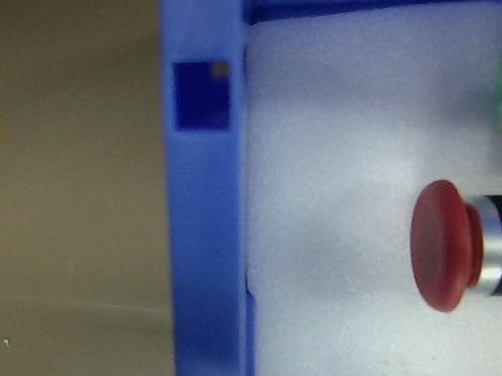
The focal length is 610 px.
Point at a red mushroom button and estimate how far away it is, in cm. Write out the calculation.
Position in the image: (442, 247)
Endpoints: (438, 181), (446, 311)
Span in the image = √((446 - 438)² + (311 - 181)²) = 130 px
Real span ≈ 3.7 cm
Distance = focal length × real span / span in the image = 610 × 3.7 / 130 = 17.4 cm
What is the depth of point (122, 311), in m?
0.25
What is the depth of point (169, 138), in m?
0.09
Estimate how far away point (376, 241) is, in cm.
20.5
